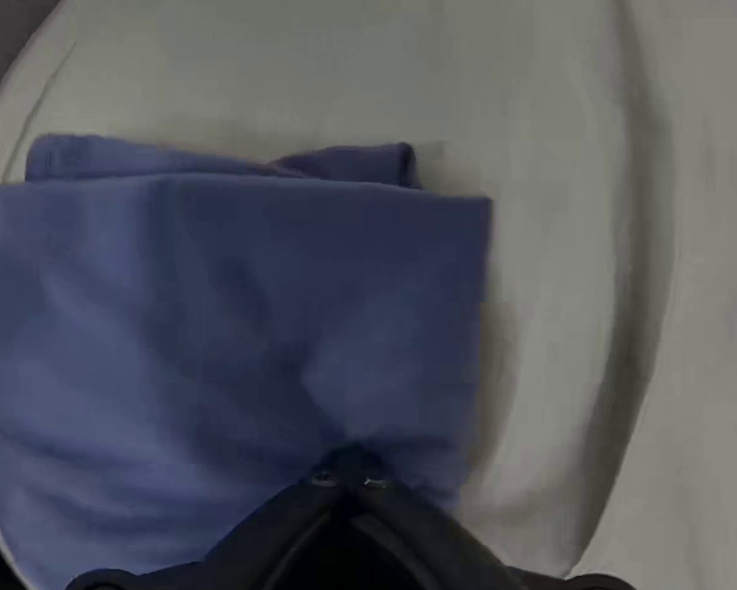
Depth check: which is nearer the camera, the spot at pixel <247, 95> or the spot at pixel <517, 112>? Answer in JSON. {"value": "spot at pixel <517, 112>"}
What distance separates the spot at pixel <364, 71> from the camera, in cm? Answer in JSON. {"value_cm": 12.9}
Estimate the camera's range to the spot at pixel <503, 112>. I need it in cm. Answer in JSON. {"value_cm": 11.2}
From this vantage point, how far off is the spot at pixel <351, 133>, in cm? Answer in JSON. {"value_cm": 12.3}
